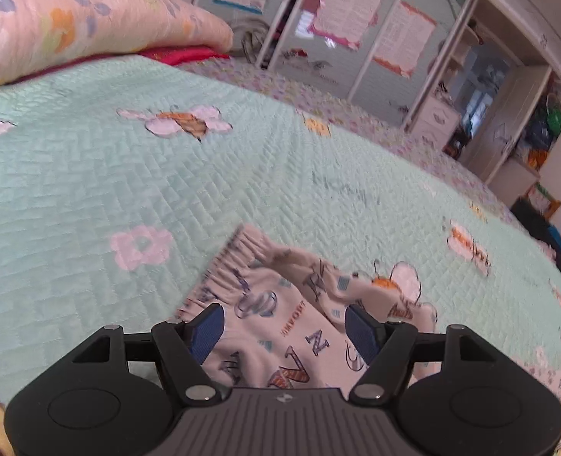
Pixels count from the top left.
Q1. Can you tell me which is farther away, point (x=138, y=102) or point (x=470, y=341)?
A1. point (x=138, y=102)

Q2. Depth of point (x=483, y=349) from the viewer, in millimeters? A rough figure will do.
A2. 64

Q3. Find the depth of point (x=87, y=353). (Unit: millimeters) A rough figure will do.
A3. 69

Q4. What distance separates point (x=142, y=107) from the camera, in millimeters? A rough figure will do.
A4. 370

